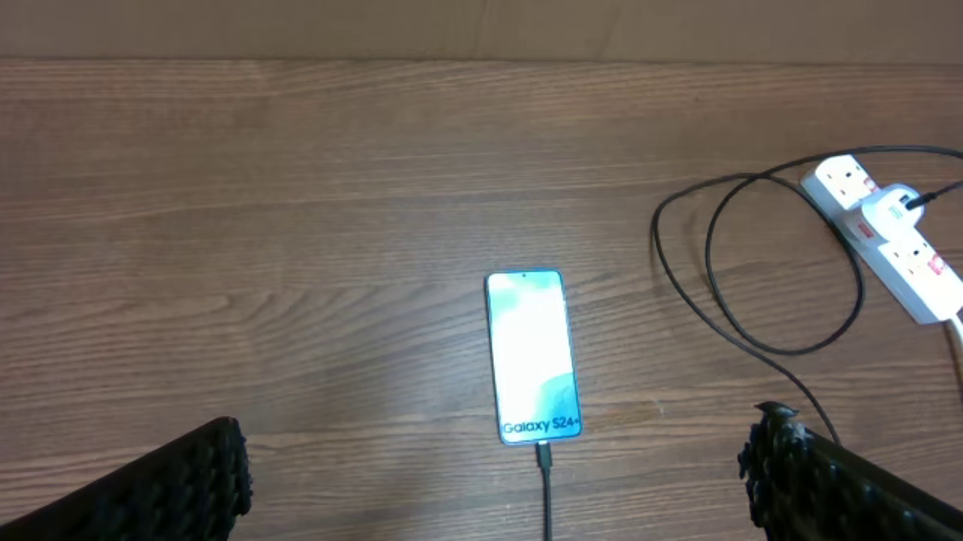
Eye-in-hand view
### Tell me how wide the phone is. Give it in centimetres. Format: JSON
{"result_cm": 7.4}

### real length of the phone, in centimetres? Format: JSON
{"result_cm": 15.6}

